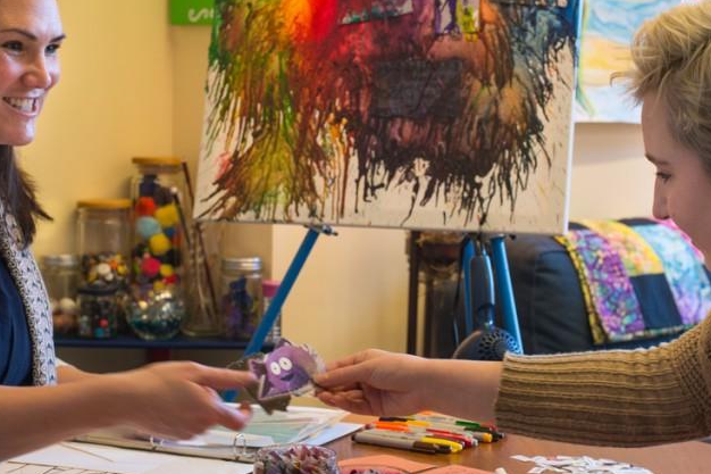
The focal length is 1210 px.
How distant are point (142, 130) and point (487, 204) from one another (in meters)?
1.44

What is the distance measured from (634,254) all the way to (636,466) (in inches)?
75.3

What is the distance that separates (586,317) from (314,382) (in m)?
1.86

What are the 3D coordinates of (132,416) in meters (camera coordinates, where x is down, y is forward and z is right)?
(0.20, 1.33, -0.25)

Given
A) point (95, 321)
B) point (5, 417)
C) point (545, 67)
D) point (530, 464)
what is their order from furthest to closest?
1. point (95, 321)
2. point (545, 67)
3. point (530, 464)
4. point (5, 417)

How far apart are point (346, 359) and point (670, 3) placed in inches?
109

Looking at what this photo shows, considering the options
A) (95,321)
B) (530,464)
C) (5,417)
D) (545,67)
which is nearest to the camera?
(5,417)

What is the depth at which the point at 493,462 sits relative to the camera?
1.63m

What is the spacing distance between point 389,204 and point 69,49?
1.25 m

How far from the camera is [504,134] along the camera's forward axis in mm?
2303

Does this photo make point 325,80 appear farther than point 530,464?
Yes

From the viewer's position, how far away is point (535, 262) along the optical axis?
3.31 metres

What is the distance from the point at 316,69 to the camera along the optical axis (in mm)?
2437

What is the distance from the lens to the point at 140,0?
11.1 ft

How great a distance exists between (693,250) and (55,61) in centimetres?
239

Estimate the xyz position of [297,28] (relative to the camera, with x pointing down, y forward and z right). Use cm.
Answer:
(-42, 245, -12)

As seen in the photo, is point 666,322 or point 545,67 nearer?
point 545,67

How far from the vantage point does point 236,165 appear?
97.7 inches

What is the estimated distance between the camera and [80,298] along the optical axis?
10.5ft

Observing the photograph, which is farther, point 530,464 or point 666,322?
point 666,322

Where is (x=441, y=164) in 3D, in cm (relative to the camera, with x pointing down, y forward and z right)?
(-14, 233, 17)

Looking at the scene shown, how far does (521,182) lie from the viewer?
229 cm

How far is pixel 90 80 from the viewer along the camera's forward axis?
10.7ft
